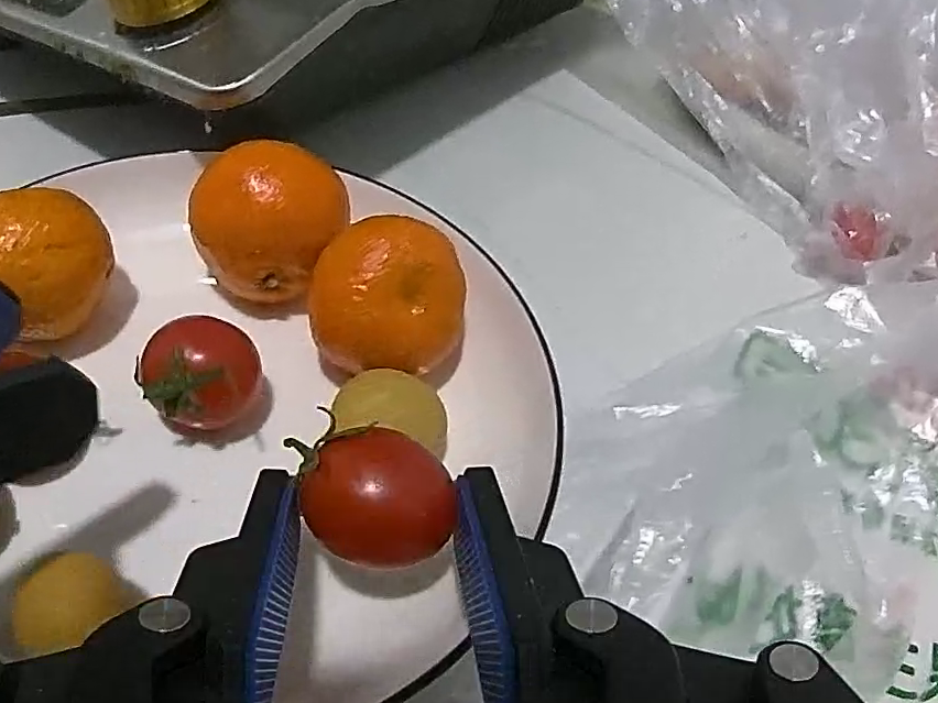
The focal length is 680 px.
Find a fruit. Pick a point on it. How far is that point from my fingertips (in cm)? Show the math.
Where the fingertips would meet: pixel (379, 495), depth ≈ 12.9 cm
Fruit: pixel (264, 207), depth ≈ 16.8 cm
Ahead = object depth - fingertip depth = 16.8 - 12.9 = 3.9 cm
Right of the fingertips ≈ -2.8 cm
Down from the fingertips ≈ -6.2 cm
Straight-line distance = sqrt(ahead^2 + right^2 + down^2) = sqrt(3.9^2 + (-2.8)^2 + (-6.2)^2) = 7.8 cm
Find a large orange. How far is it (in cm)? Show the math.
Pixel: (386, 287)
Opposite edges: (309, 293), (465, 293)
Size in pixels = 465 - 309 = 156 px
True size ≈ 3.7 cm
Distance = focal length * true size / size in pixels = 680 * 3.7 / 156 = 16.1 cm
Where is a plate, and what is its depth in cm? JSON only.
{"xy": [149, 495], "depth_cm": 14.5}
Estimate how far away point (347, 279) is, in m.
0.16
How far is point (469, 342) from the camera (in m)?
0.17
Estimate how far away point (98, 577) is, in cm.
11.7
